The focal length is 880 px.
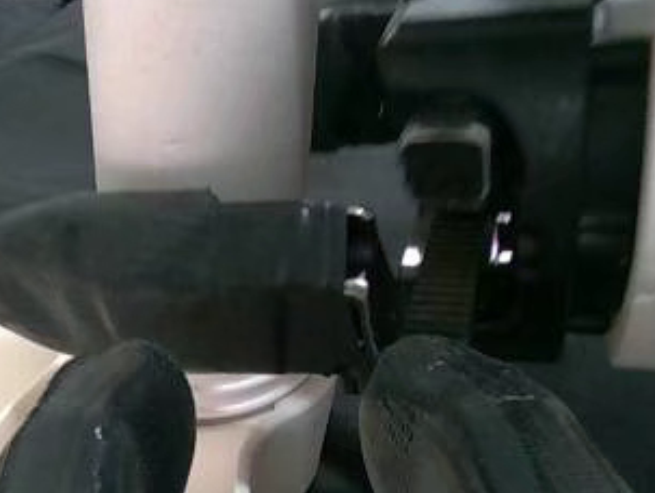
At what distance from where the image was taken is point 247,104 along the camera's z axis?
14.6cm

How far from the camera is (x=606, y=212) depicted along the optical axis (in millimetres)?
125

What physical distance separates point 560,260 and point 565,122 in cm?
1.9

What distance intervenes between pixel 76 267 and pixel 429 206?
0.053 meters

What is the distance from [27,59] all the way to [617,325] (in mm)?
366

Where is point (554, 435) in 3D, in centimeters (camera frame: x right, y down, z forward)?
(1.8, 1.6, 7.5)

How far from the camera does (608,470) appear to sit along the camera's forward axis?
0.240 ft

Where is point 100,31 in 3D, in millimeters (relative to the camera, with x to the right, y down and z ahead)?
(-38, -36, 146)

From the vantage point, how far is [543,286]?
13.0 cm

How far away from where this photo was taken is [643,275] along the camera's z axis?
12.3cm

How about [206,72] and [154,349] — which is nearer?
[154,349]

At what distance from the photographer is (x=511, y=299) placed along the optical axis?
133 mm

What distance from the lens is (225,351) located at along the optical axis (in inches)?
5.14

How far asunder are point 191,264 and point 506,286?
0.046 metres

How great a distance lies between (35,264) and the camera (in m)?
0.134

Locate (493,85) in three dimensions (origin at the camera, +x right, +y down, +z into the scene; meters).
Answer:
(0.022, -0.021, 0.125)

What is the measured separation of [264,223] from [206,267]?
11 millimetres

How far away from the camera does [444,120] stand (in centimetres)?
12.7

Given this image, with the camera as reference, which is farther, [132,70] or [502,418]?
[132,70]
